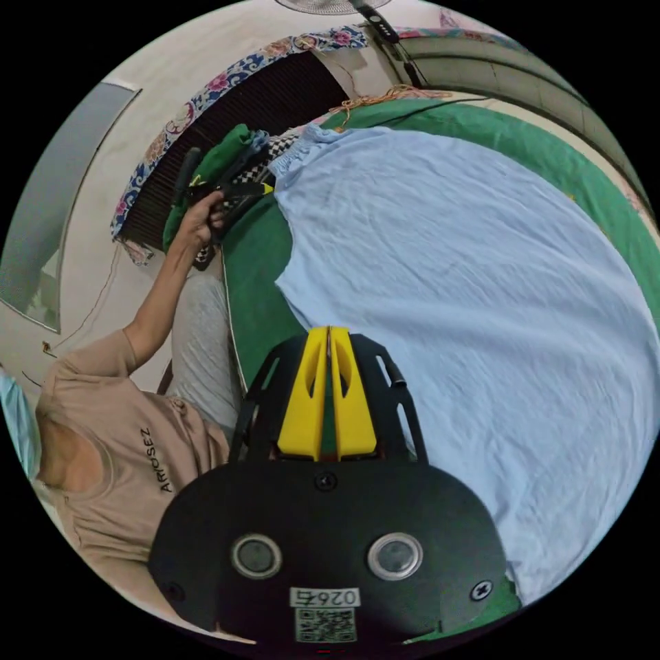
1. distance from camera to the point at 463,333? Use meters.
0.17m
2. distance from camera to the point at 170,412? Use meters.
0.32m
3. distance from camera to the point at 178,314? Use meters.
0.38m
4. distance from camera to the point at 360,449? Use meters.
0.06m
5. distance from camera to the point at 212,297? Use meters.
0.40m
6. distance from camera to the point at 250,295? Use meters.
0.37m
